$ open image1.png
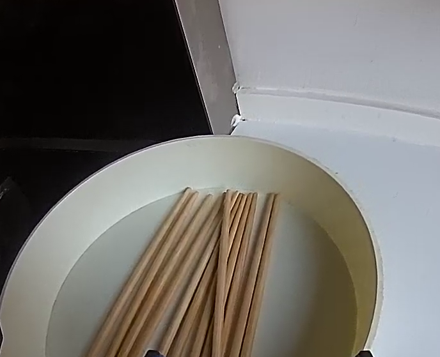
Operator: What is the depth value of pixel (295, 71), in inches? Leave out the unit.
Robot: 17.5
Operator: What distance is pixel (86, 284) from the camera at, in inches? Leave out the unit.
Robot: 13.3
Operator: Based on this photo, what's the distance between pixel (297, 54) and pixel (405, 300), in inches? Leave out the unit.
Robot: 11.3
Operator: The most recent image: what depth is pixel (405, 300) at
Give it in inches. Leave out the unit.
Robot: 11.1
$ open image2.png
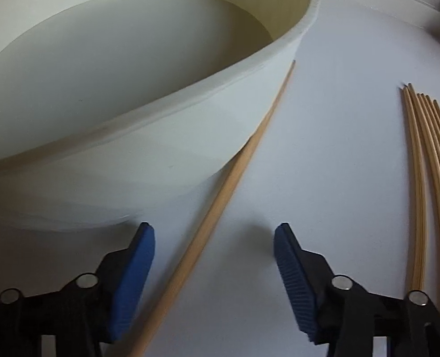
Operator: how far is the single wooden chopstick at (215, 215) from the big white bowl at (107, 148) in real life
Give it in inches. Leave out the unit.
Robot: 3.2
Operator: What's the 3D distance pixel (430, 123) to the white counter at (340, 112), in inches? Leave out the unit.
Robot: 3.5
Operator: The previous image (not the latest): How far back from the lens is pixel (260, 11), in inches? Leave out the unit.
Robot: 16.2
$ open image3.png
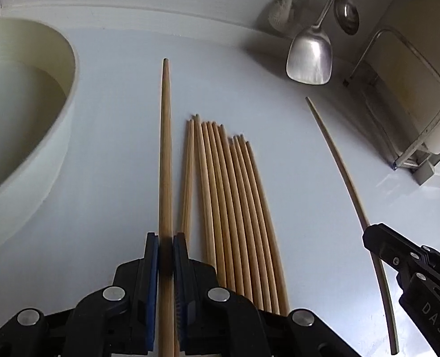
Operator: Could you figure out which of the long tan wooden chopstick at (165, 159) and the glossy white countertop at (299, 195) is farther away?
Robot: glossy white countertop
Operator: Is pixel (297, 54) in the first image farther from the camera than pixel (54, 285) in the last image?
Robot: yes
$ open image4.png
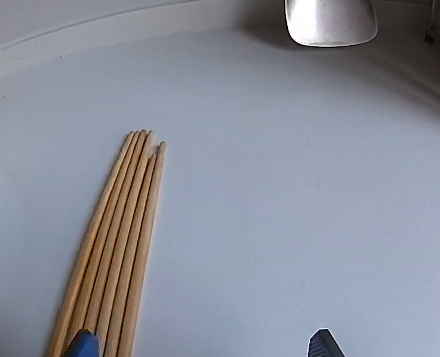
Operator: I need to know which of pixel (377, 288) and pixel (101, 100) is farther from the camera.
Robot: pixel (101, 100)
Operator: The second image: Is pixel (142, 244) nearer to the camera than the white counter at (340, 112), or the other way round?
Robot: pixel (142, 244)
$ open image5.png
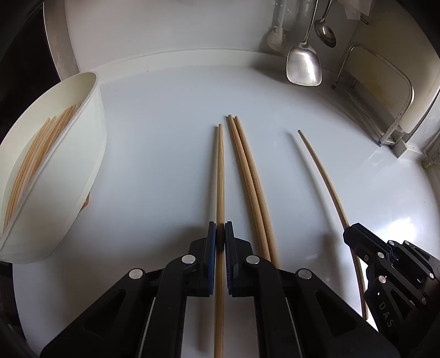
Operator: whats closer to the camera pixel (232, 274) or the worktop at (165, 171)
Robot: pixel (232, 274)
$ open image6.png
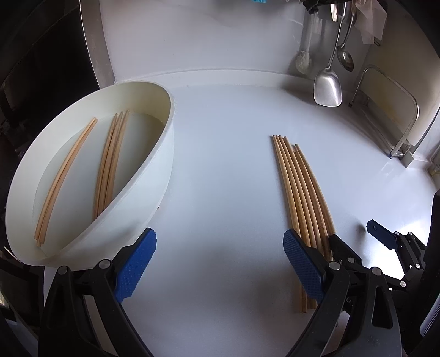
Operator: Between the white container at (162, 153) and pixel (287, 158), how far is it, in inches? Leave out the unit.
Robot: 6.6
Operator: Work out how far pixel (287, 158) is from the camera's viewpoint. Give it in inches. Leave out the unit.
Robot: 8.6
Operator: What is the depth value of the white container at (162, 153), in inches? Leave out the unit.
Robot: 5.0
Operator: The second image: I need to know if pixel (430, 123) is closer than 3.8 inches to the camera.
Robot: no
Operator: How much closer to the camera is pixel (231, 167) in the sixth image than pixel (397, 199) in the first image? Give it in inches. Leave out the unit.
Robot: 5.9
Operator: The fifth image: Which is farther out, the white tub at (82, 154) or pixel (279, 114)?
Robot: pixel (279, 114)
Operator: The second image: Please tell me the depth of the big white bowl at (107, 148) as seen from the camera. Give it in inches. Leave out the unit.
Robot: 2.3
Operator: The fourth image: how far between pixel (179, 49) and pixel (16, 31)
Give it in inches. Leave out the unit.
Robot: 9.7
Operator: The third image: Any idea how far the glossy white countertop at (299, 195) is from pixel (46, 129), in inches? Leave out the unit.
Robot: 10.4
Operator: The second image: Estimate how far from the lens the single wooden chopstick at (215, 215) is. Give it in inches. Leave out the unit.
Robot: 5.3
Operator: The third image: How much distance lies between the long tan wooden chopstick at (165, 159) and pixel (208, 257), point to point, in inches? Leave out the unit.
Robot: 3.7
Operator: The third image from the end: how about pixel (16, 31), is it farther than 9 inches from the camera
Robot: yes
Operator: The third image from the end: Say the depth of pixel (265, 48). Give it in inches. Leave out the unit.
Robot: 14.8
